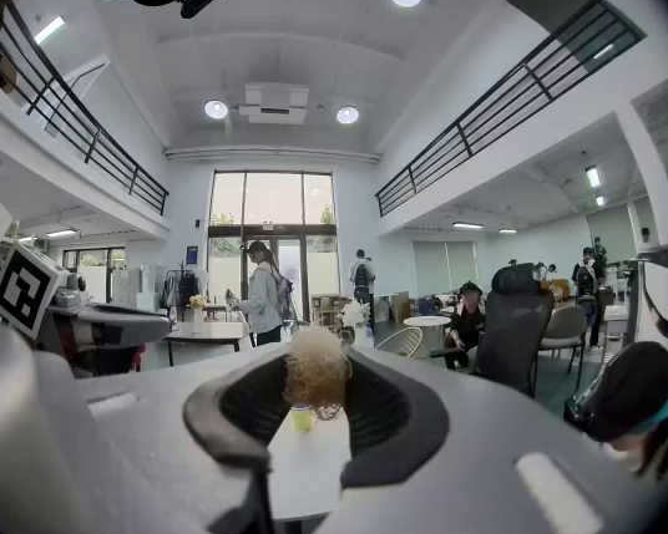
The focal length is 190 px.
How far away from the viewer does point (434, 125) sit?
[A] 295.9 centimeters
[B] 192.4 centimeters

A

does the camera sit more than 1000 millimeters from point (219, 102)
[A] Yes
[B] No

A

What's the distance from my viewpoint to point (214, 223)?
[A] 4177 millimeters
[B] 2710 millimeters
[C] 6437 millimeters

A

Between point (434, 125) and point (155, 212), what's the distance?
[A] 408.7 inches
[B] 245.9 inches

B

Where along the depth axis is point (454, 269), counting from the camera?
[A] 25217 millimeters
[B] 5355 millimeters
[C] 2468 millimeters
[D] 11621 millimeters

B

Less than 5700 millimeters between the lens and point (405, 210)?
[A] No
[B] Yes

B

